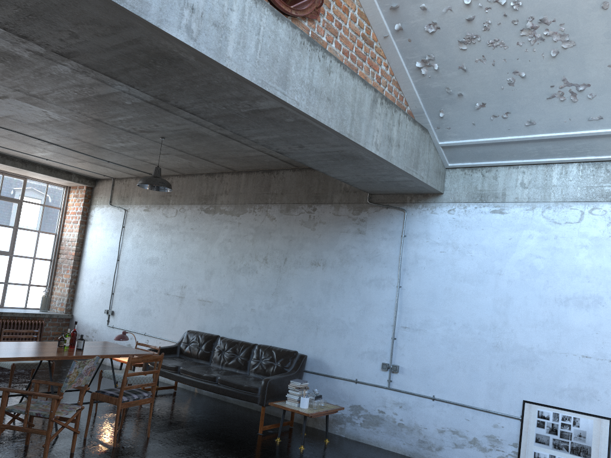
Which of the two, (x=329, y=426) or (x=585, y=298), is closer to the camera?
(x=585, y=298)

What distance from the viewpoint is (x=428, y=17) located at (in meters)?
5.29

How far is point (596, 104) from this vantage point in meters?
5.42

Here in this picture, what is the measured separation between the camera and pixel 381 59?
5.81m

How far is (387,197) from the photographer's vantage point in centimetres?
754

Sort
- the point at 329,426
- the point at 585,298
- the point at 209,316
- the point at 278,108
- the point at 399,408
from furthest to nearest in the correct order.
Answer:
the point at 209,316
the point at 329,426
the point at 399,408
the point at 585,298
the point at 278,108

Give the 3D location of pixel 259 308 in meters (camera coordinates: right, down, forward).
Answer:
(-0.75, 1.29, 8.58)

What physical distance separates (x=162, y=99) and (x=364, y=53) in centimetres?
217

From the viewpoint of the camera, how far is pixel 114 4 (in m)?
3.06

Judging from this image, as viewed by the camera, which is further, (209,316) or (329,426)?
(209,316)

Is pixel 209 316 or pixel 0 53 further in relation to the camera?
pixel 209 316

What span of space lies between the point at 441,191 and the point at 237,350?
392 cm

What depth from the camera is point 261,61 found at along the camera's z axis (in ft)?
13.3

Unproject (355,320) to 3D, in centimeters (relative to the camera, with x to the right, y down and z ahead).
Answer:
(71, 130, 752)

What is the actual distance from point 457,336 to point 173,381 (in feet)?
17.3

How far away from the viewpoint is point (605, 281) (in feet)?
19.0

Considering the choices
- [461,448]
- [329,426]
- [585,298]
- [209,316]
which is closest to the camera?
[585,298]

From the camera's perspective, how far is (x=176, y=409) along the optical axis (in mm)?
7708

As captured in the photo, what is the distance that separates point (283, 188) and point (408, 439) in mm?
4234

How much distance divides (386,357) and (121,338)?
430 centimetres

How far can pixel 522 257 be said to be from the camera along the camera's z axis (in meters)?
6.34

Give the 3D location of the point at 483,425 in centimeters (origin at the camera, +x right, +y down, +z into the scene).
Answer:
(211, 233, 628)

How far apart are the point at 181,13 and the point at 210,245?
6.36 metres
